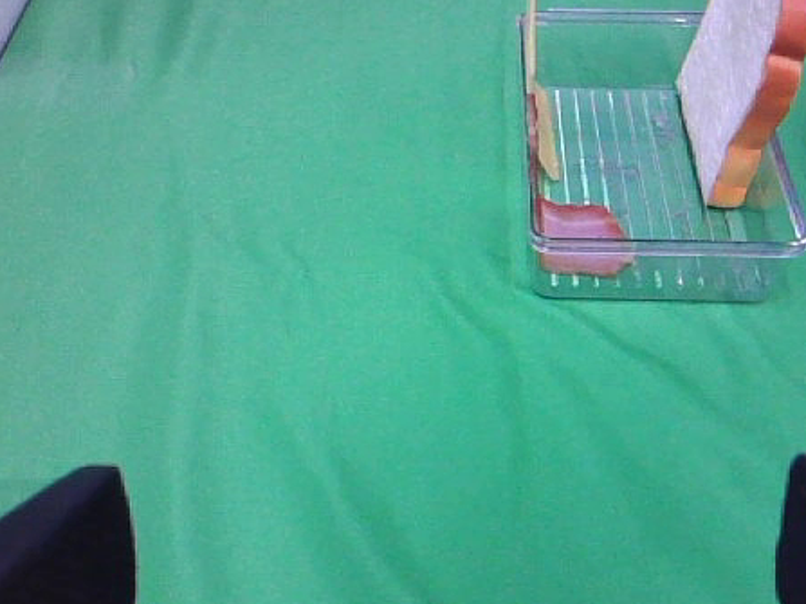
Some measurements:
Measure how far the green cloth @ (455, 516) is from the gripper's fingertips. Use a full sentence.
The distance separating the green cloth from the fingertips is 27.1 cm.
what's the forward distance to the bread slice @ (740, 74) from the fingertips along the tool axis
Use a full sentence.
The approach depth from the fingertips to the bread slice @ (740, 74) is about 36.9 cm.
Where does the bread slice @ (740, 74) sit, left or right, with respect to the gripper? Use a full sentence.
The bread slice @ (740, 74) is positioned to the gripper's right.
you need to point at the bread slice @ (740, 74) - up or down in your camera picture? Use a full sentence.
Aiming the end effector at the bread slice @ (740, 74) requires, in the camera image, a move up.
